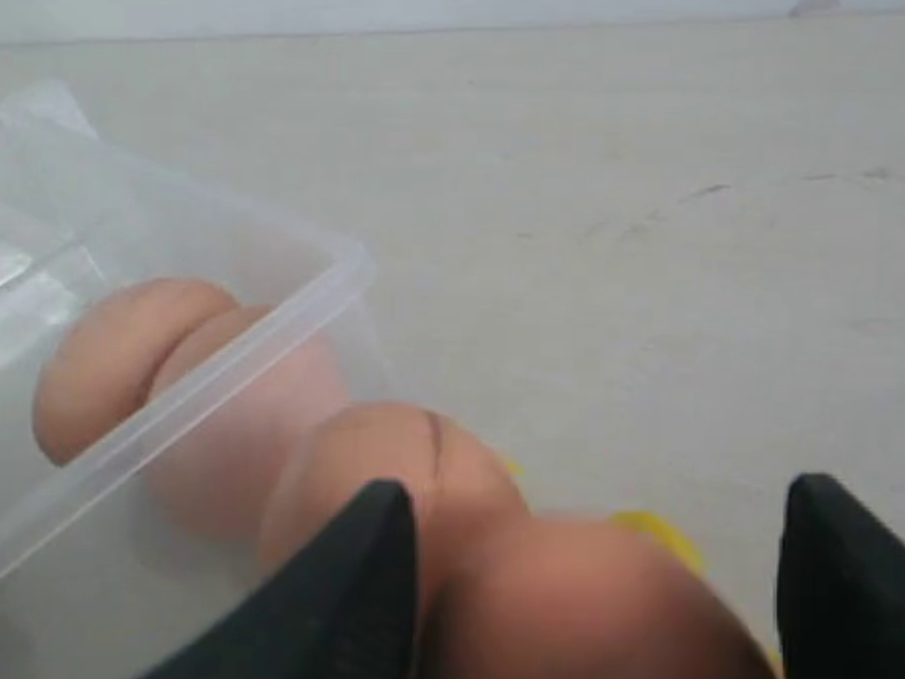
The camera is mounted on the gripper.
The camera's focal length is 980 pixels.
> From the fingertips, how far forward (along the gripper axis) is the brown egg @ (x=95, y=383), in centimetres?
11.5 centimetres forward.
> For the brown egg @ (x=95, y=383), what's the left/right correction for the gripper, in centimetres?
11.9 centimetres left.
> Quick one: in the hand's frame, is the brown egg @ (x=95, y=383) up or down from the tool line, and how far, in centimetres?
3.4 centimetres down.
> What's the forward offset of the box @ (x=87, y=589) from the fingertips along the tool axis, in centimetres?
Approximately 5.5 centimetres.
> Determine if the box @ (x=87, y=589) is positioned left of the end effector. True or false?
True
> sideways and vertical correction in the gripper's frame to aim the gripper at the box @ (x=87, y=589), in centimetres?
9.6 centimetres left, 4.8 centimetres down.
